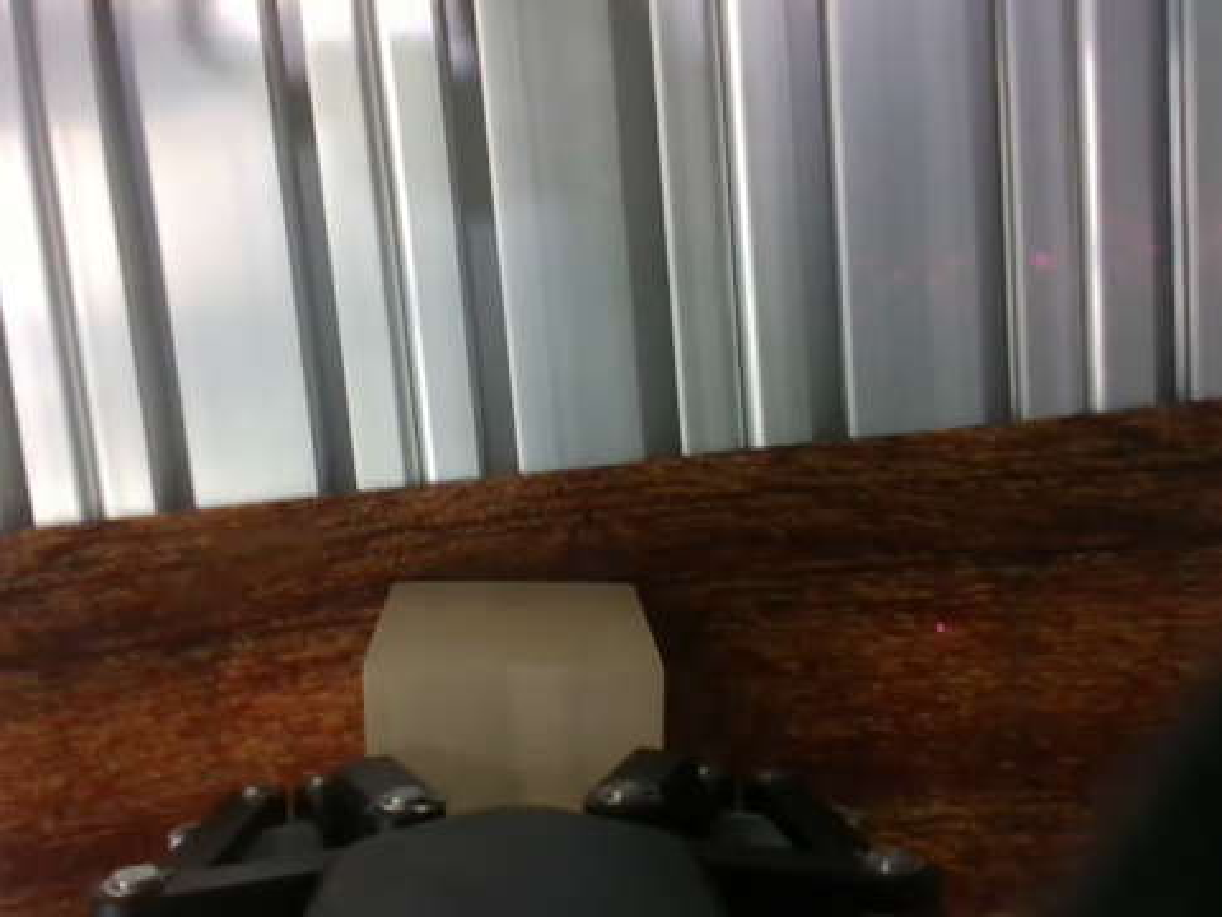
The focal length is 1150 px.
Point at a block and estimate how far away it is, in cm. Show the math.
Location: (512, 689)
Opposite edges: (365, 696), (663, 696)
Size in pixels = 663 - 365 = 298 px
True size ≈ 4.9 cm
Depth = focal length · true size / size in pixels = 1150 · 4.9 / 298 = 18.9 cm
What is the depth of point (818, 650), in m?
0.280
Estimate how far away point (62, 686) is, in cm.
28.6
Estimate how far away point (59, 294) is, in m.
0.276
